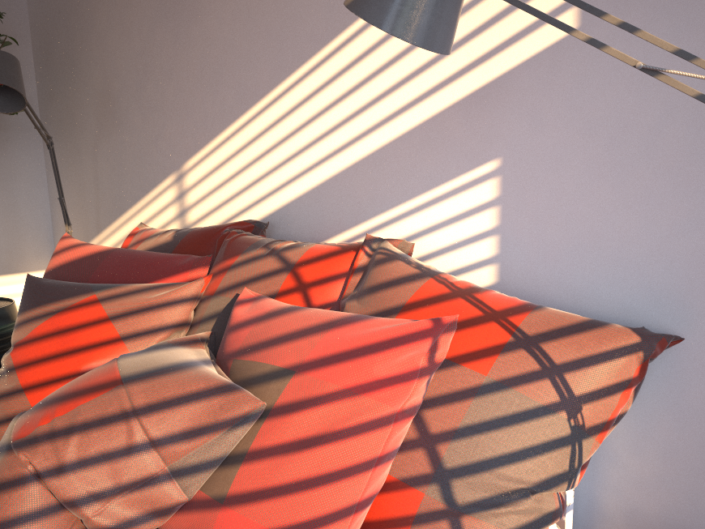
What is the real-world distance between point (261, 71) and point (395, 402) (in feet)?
4.88

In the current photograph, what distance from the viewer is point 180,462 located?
4.38 ft

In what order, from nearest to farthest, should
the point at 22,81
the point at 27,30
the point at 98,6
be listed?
the point at 22,81 < the point at 98,6 < the point at 27,30

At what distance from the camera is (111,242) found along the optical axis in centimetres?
350

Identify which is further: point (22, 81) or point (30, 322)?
point (22, 81)

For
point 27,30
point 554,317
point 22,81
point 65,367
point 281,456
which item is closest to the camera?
point 281,456

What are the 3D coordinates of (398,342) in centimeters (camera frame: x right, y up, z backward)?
(8, -14, -129)

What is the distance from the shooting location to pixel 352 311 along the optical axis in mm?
1657

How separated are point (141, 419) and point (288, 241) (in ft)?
2.74

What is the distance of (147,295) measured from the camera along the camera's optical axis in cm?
202

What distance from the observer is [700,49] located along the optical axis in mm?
1361

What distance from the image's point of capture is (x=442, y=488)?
1.31 meters

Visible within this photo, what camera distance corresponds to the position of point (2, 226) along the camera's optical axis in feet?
12.8

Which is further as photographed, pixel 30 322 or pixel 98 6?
pixel 98 6

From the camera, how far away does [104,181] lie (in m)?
3.47

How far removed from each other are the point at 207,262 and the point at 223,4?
0.96m

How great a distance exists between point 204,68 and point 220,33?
6.3 inches

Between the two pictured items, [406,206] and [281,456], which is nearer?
[281,456]

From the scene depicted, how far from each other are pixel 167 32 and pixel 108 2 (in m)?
0.53

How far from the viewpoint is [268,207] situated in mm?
2476

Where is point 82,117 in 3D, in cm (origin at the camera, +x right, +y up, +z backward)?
(-131, 71, -355)

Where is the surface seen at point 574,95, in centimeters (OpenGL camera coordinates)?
(48, 36, -157)

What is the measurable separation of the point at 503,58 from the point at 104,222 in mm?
2415
